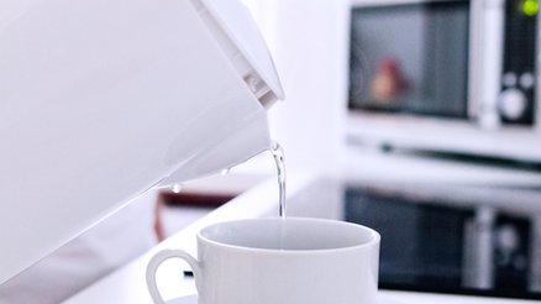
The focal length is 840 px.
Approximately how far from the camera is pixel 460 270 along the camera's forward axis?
72 cm

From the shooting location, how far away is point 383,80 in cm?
158

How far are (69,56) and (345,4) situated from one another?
4.24ft

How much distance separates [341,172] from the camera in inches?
58.5

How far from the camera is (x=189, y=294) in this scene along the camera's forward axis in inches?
22.0

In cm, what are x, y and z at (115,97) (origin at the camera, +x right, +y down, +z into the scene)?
(-7, -2, 37)

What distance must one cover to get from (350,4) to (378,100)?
0.19 metres

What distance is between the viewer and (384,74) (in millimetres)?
1571

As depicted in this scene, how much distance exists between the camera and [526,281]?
0.67m

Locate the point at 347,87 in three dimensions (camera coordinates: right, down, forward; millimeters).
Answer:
(150, -126, 1640)

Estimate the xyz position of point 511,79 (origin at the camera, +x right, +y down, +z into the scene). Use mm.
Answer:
(389, -117, 1359)

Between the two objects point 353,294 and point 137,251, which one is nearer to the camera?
point 353,294

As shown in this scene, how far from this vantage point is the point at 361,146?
164 cm

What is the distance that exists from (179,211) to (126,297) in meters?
1.06

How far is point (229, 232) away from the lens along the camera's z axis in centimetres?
48

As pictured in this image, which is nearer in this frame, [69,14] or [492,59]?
[69,14]

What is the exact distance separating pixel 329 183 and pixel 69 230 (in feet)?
2.95

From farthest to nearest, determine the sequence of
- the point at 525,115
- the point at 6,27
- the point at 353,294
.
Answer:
the point at 525,115 → the point at 353,294 → the point at 6,27

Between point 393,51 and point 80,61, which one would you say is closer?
point 80,61

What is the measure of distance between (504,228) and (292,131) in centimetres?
68

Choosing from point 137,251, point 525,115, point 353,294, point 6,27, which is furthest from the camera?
point 525,115

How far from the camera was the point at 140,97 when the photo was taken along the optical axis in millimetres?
377

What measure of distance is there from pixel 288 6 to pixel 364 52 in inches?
6.7
